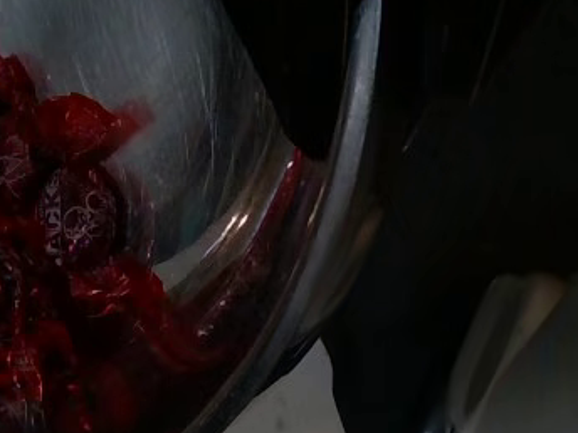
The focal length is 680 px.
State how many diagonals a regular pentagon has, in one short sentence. A regular pentagon has five diagonals.
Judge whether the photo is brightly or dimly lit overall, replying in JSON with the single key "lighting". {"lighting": "dim"}
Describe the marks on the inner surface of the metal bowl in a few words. fine scratches
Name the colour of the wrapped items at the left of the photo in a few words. deep red
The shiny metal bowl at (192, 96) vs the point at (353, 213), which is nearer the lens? The point at (353, 213)
